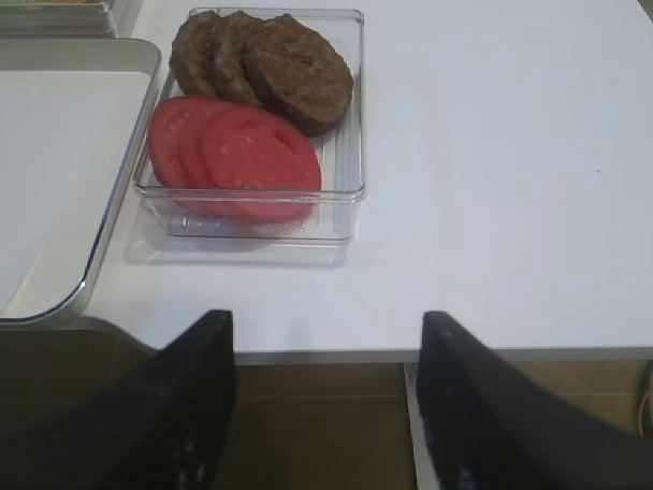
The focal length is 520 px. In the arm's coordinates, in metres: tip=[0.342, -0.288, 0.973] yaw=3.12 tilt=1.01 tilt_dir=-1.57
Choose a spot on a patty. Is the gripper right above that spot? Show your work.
Patty: at (301, 80)
Where the gripper would land: (338, 489)
Gap right in the picture ≈ -0.020 m
Gap up in the picture ≈ 0.245 m
Picture right, in the arm's axes = (cos(yaw), sin(yaw)) = (cos(3.12), sin(3.12)) = (-1.000, 0.022)
Picture up, in the arm's axes = (-sin(yaw), cos(yaw)) = (-0.022, -1.000)
Move = gap right × picture right + gap up × picture up = -0.020 × (-1.000, 0.022) + 0.245 × (-0.022, -1.000) = (0.015, -0.245) m
Goal = tip + move = (0.342, -0.288) + (0.015, -0.245) = (0.357, -0.533) m
Length of the move = √(0.015² + (-0.245)²) = 0.245 m
Lined up (within 0.02 m)? 0.245 ≥ 0.02, so no
